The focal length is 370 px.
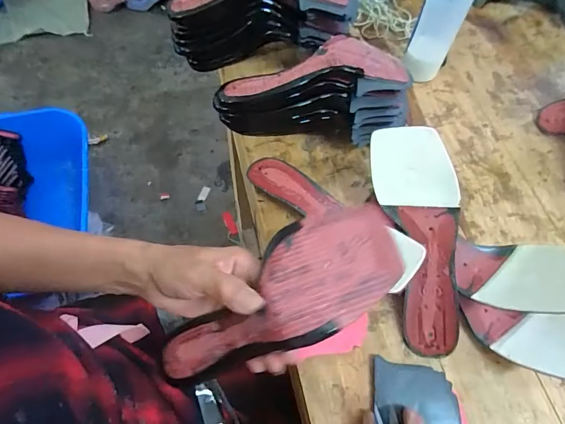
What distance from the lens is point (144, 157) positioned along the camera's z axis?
1.30m

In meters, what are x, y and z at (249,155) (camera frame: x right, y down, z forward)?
(-0.044, -0.074, 0.488)

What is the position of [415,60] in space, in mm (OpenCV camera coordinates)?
(197, -225, 549)

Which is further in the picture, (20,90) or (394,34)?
(20,90)

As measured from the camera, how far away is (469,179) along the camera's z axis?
1.619ft

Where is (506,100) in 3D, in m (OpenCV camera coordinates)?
(0.345, -0.172, 0.566)

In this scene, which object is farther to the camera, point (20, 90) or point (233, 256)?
point (20, 90)

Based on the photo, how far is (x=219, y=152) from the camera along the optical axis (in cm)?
131.5

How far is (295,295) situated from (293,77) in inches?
10.84

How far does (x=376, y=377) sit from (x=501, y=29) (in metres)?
0.63

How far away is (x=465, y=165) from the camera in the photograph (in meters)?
0.50

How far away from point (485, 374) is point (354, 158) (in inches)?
11.38

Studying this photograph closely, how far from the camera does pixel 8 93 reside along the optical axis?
52.99 inches

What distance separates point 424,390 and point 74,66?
5.325 feet

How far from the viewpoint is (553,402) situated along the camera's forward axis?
371mm

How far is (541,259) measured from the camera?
37.3cm

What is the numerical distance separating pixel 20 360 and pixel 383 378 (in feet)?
0.99

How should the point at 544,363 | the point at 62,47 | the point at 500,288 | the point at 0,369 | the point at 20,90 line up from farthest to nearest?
the point at 62,47
the point at 20,90
the point at 500,288
the point at 544,363
the point at 0,369

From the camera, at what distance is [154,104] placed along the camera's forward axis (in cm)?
140.9

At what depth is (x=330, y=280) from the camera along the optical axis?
0.908 feet

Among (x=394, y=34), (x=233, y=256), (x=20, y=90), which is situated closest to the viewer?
(x=233, y=256)

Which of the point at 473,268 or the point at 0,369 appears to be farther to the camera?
the point at 473,268

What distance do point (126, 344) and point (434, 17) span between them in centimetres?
57.0
